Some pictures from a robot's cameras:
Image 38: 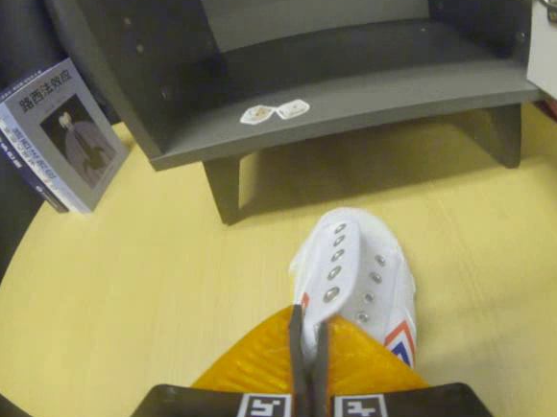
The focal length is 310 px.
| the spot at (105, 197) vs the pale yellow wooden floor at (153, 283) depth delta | 14.4 centimetres |
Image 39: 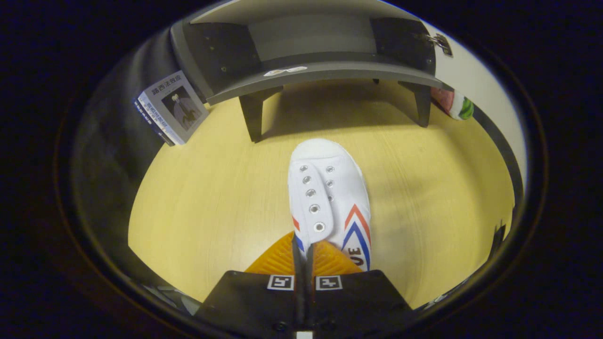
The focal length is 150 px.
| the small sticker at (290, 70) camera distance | 15.4 centimetres |
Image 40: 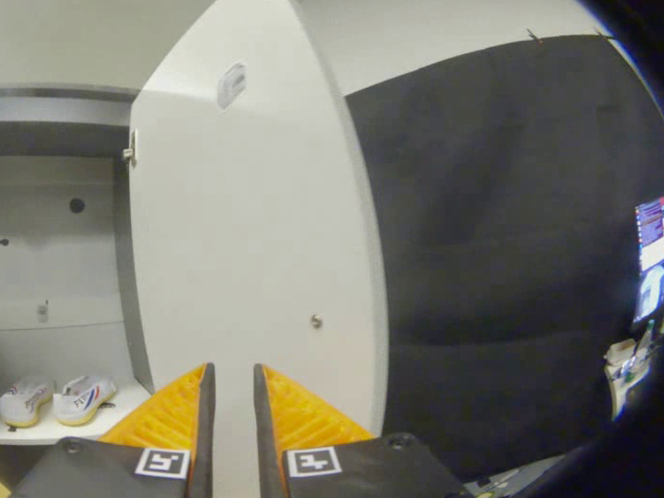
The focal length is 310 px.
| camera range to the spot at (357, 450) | 7.3 centimetres |
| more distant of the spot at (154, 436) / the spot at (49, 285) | the spot at (49, 285) |
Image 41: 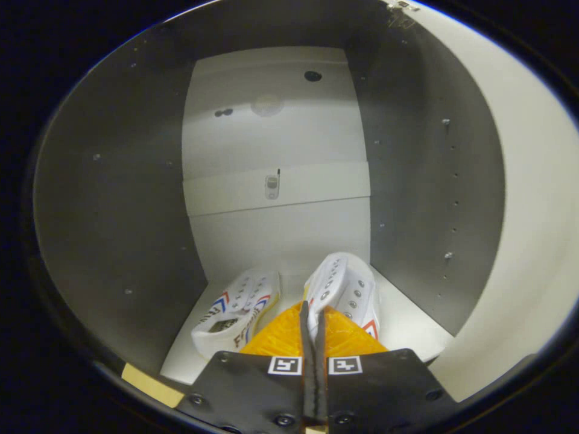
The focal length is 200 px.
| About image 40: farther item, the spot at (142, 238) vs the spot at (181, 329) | the spot at (142, 238) |
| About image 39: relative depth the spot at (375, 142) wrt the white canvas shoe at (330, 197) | 7.2 centimetres |
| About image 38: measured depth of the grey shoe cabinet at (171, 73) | 27.2 centimetres |
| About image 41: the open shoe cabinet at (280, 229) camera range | 35.3 centimetres |
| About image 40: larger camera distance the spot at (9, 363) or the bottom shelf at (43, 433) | the spot at (9, 363) |
